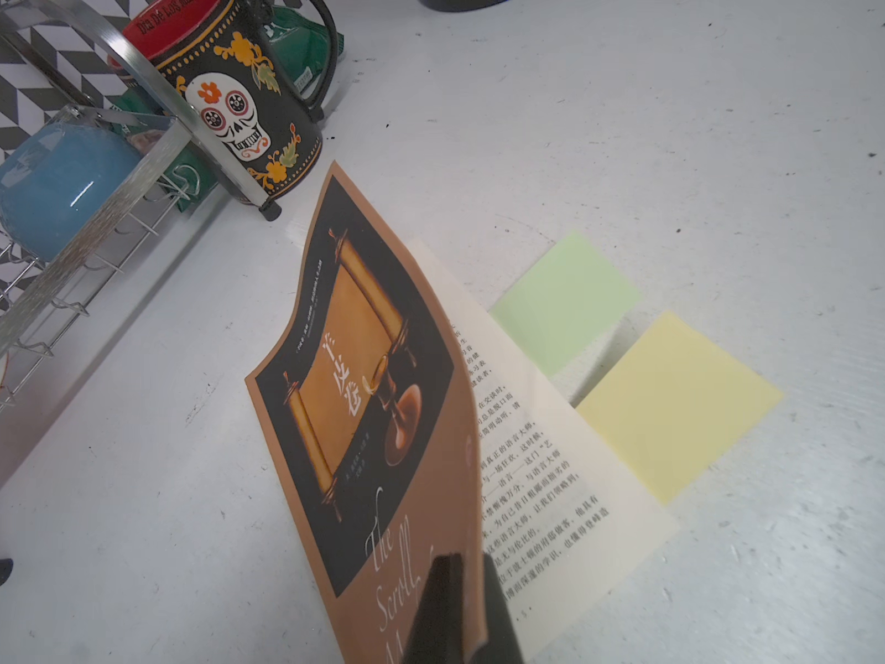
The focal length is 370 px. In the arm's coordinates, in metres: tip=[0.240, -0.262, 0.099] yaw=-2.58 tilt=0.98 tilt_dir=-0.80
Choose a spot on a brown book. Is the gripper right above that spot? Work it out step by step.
Brown book: at (364, 368)
Spot straight below the gripper: (481, 552)
Error right in the picture: about -0.049 m
Error up in the picture: about 0.079 m
Picture right, in the arm's axes = (cos(yaw), sin(yaw)) = (cos(-2.58), sin(-2.58)) = (-0.846, -0.533)
Picture up, in the arm's axes = (-sin(yaw), cos(yaw)) = (0.533, -0.846)
Move = error right * picture right + error up * picture up = -0.049 * (-0.846, -0.533) + 0.079 * (0.533, -0.846) = (0.084, -0.041) m
New position = tip + move = (0.240, -0.262) + (0.084, -0.041) = (0.324, -0.303) m
Length of the move = sqrt(0.084^2 + (-0.041)^2) = 0.093 m
Lined up (within 0.02 m)? 0.093 >= 0.02, so no
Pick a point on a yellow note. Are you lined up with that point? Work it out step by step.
Yellow note: at (681, 403)
Spot straight below the gripper: (481, 552)
Error right in the picture: about 0.095 m
Error up in the picture: about 0.055 m
Picture right, in the arm's axes = (cos(yaw), sin(yaw)) = (cos(-2.58), sin(-2.58)) = (-0.846, -0.533)
Picture up, in the arm's axes = (-sin(yaw), cos(yaw)) = (0.533, -0.846)
Move = error right * picture right + error up * picture up = 0.095 * (-0.846, -0.533) + 0.055 * (0.533, -0.846) = (-0.051, -0.097) m
New position = tip + move = (0.240, -0.262) + (-0.051, -0.097) = (0.189, -0.359) m
Length of the move = sqrt((-0.051)^2 + (-0.097)^2) = 0.110 m
Lined up (within 0.02 m)? 0.110 >= 0.02, so no
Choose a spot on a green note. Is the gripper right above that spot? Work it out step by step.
Green note: at (565, 302)
Spot straight below the gripper: (481, 552)
Error right in the picture: about 0.056 m
Error up in the picture: about 0.113 m
Picture right, in the arm's axes = (cos(yaw), sin(yaw)) = (cos(-2.58), sin(-2.58)) = (-0.846, -0.533)
Picture up, in the arm's axes = (-sin(yaw), cos(yaw)) = (0.533, -0.846)
Move = error right * picture right + error up * picture up = 0.056 * (-0.846, -0.533) + 0.113 * (0.533, -0.846) = (0.013, -0.125) m
New position = tip + move = (0.240, -0.262) + (0.013, -0.125) = (0.253, -0.387) m
Length of the move = sqrt(0.013^2 + (-0.125)^2) = 0.126 m
Lined up (within 0.02 m)? 0.126 >= 0.02, so no
